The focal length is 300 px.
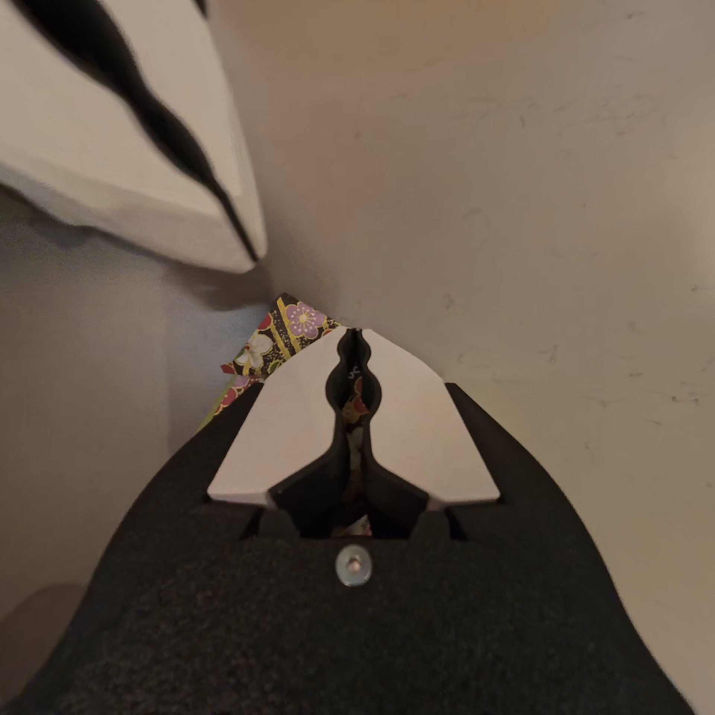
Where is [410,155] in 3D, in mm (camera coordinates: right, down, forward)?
(27, -101, 151)

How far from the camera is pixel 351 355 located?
0.123 metres

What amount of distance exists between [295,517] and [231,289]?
0.376 ft

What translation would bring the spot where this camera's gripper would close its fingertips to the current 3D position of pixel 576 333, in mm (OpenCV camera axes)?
(109, -1, 6)

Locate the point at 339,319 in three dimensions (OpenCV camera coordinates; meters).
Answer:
(-0.009, -0.019, 0.147)

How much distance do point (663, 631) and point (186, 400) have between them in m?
0.252

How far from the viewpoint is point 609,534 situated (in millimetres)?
144

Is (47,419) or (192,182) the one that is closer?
(192,182)

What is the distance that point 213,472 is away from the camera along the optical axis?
6.7 centimetres

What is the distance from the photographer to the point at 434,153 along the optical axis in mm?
151

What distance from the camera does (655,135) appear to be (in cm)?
15.3

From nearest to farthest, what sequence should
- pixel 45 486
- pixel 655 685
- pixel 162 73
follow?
pixel 655 685 → pixel 162 73 → pixel 45 486

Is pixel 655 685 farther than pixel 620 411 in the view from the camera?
No

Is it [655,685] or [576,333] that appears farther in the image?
[576,333]

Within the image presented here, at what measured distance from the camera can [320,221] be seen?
0.148m

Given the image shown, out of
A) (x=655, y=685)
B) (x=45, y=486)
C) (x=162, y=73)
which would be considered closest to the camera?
(x=655, y=685)

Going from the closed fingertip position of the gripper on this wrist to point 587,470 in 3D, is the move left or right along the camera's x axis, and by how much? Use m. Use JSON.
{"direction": "right", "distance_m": 0.112}

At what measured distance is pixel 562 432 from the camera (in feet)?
0.480

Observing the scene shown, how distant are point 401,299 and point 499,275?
50 mm

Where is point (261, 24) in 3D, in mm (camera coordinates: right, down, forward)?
(-48, -168, 151)

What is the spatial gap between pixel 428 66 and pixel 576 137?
0.273ft

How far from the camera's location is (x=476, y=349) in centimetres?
14.8

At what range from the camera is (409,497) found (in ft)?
0.216

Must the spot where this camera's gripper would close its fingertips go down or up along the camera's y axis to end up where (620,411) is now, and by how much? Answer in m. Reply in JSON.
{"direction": "down", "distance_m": 0.037}

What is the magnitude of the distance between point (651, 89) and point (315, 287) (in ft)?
0.657

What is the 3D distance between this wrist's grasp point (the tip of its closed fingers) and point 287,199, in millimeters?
76

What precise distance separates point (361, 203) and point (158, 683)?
164 millimetres
